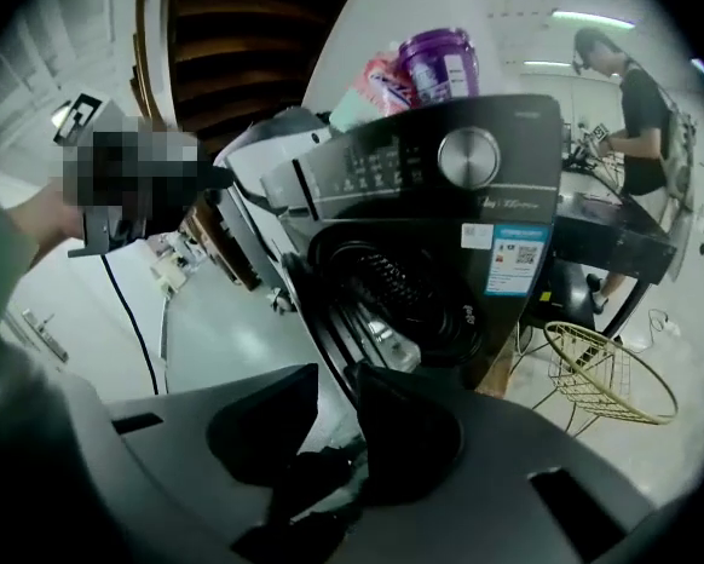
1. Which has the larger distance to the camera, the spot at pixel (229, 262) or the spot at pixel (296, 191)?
the spot at pixel (229, 262)
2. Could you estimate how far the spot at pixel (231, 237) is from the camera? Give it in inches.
58.8 inches
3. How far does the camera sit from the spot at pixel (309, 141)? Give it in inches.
25.2 inches
